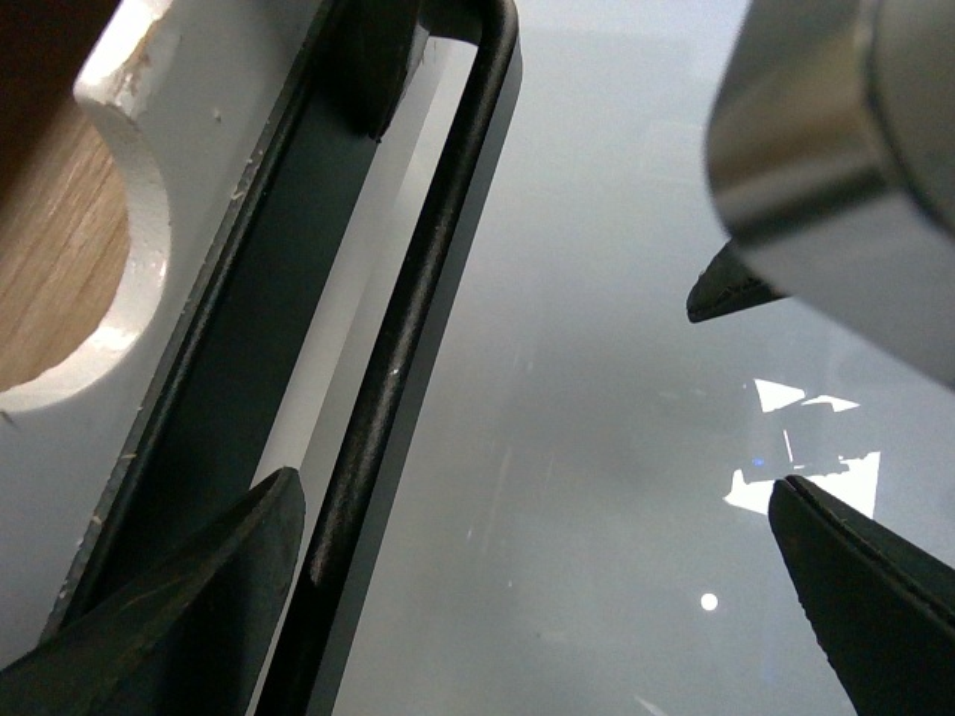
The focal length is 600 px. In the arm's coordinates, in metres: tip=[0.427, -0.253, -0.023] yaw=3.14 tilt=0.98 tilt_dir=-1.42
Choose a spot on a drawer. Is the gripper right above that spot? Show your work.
Drawer: pixel (196, 196)
Going straight down, the gripper lands at: (576, 580)
Error right in the image ~ -0.044 m
Error up in the image ~ 0.036 m
Image right, in the arm's axes = (cos(yaw), sin(yaw)) = (cos(3.14), sin(3.14)) = (-1.000, 0.002)
Image up, in the arm's axes = (-sin(yaw), cos(yaw)) = (-0.002, -1.000)
Move = error right * image right + error up * image up = -0.044 * (-1.000, 0.002) + 0.036 * (-0.002, -1.000) = (0.044, -0.036) m
New position = tip + move = (0.427, -0.253) + (0.044, -0.036) = (0.471, -0.289) m
Length of the move = sqrt(0.044**2 + (-0.036)**2) = 0.057 m
Lined up (within 0.02 m)? 0.057 >= 0.02, so no
